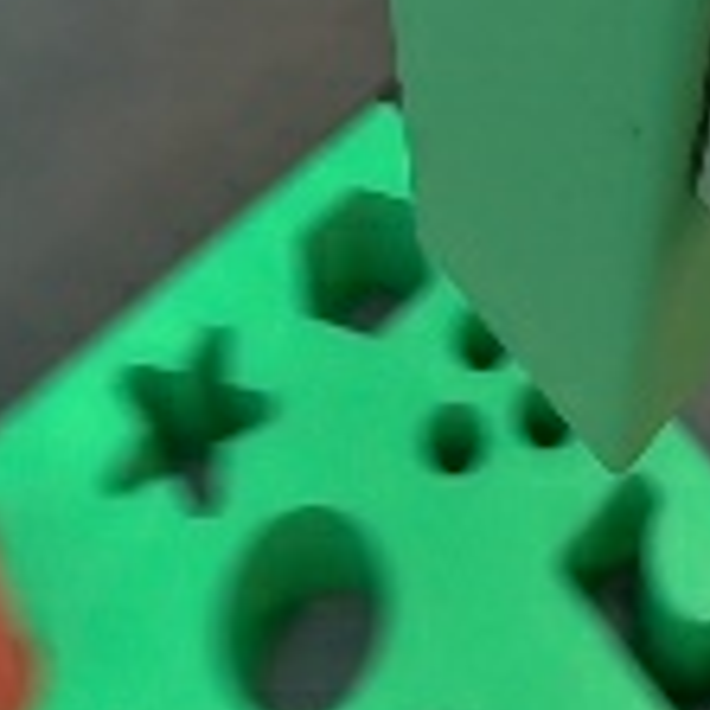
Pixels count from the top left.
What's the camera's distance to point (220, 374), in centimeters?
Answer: 38.3 centimetres
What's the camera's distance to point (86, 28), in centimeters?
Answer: 41.5 centimetres
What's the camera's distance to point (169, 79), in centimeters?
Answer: 42.9 centimetres
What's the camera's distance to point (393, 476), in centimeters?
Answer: 33.5 centimetres
